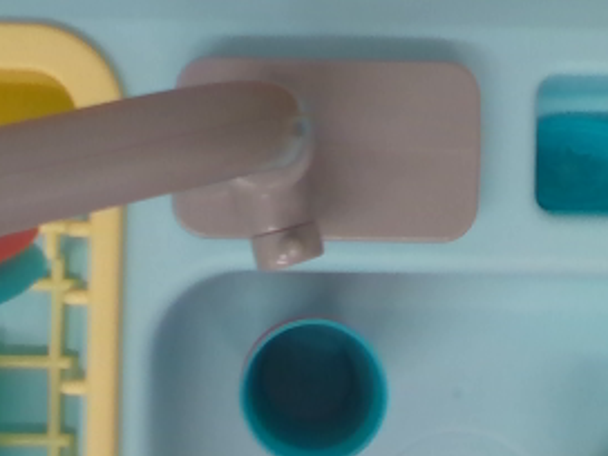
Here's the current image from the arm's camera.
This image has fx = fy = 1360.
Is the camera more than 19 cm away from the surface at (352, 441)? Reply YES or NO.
YES
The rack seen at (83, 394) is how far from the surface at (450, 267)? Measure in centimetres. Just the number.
10.8
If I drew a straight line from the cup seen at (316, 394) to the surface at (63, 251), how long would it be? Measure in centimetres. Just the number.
9.1
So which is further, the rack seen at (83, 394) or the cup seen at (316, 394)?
cup
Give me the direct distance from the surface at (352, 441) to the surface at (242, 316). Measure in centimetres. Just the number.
7.2
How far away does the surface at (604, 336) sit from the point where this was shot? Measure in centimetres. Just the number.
45.0
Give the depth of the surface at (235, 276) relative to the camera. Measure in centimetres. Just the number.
43.2
